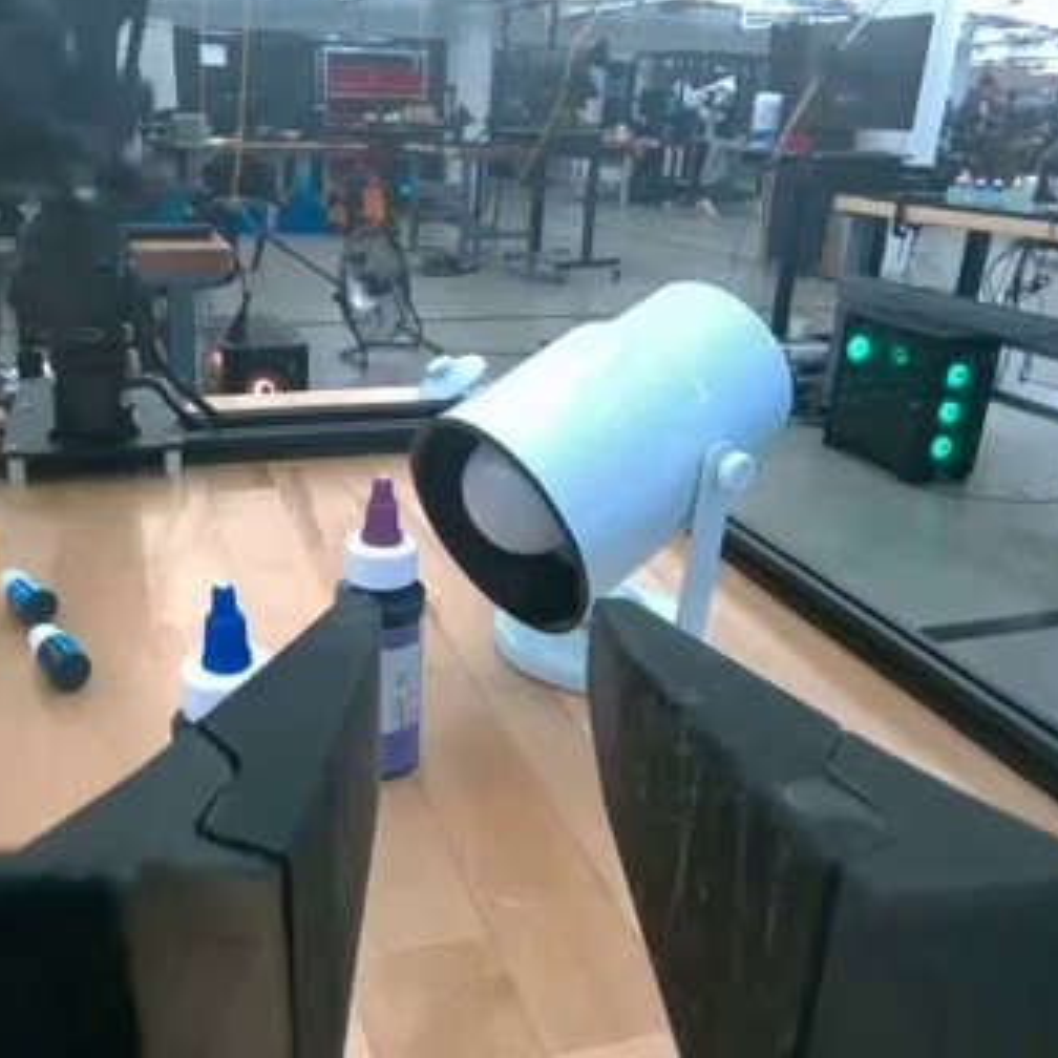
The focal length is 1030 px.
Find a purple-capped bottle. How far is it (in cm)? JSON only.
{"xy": [382, 558], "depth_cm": 37.4}
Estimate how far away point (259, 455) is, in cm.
76.1
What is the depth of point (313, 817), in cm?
6.8
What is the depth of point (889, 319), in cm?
286.9
